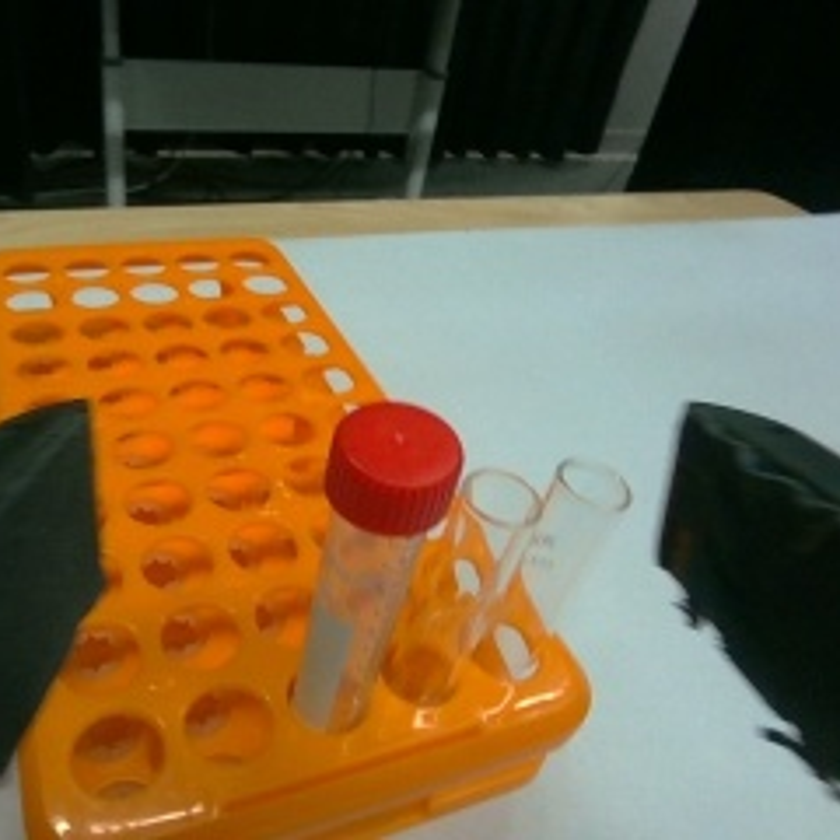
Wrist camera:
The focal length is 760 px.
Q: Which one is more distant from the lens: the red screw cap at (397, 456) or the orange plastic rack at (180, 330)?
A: The orange plastic rack
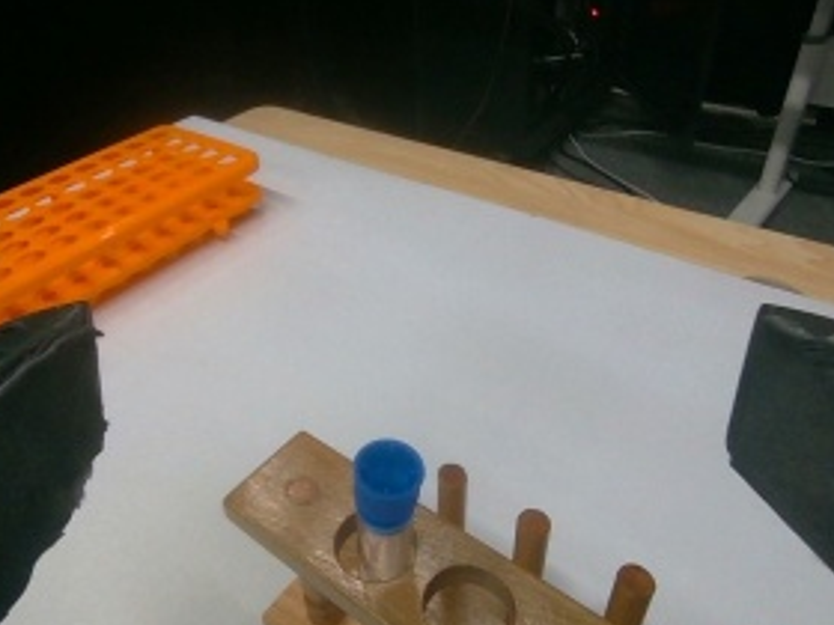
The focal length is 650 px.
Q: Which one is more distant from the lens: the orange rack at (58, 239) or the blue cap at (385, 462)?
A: The orange rack
